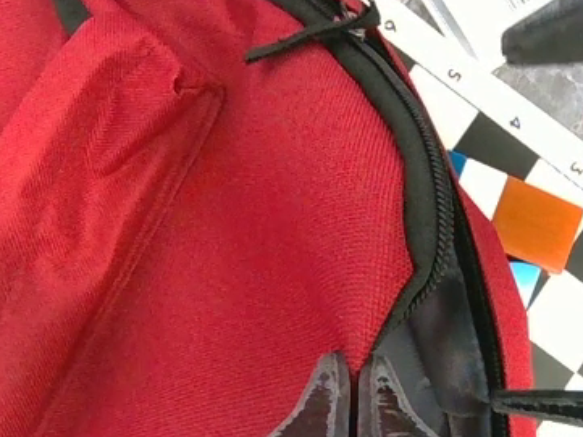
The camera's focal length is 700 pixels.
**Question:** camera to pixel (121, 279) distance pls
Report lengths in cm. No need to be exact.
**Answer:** It's about 26 centimeters away.

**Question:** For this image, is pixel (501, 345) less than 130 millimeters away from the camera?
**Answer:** Nope

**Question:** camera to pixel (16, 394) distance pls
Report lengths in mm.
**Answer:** Looks like 252 millimeters.

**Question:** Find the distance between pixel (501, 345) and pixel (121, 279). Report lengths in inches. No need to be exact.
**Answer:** They're about 5 inches apart.

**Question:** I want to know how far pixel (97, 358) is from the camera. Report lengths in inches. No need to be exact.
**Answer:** I'd say 10 inches.

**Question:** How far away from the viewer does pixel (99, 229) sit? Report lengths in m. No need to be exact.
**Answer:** Estimated at 0.25 meters.

